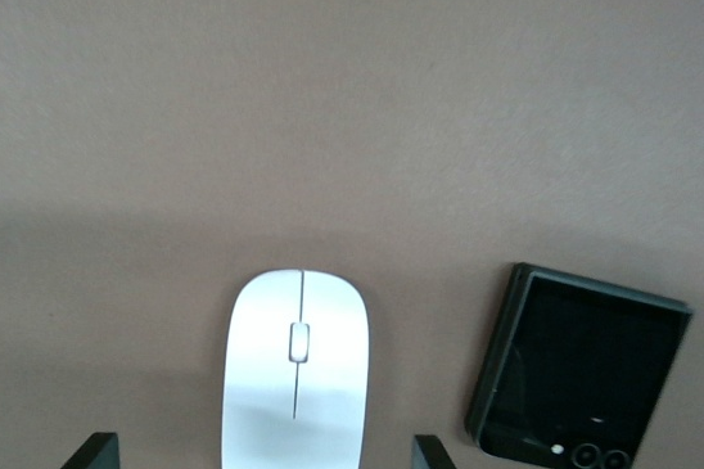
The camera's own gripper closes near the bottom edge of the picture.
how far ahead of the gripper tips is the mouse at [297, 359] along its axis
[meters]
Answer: Something like 0.031 meters.
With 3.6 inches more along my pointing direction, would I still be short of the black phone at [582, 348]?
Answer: No
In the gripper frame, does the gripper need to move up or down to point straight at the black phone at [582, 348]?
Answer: Go up.
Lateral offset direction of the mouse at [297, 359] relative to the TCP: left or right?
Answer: Right!
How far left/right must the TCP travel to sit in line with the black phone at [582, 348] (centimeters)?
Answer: Something like 12.8 centimeters to the right.
